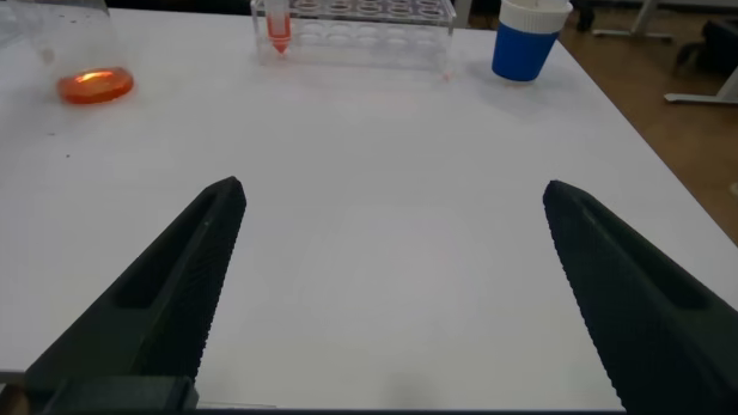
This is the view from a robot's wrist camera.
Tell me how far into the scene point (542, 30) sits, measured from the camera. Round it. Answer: The camera sees point (542, 30) at a depth of 43 cm.
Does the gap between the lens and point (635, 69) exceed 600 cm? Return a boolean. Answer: False
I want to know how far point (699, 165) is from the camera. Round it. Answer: Point (699, 165) appears at a camera distance of 162 cm.
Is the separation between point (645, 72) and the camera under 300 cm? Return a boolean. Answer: True
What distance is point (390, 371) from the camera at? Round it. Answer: Measured from the camera, point (390, 371) is 23 cm away.
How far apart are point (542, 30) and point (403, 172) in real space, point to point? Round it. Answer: The distance of point (542, 30) from point (403, 172) is about 24 cm.
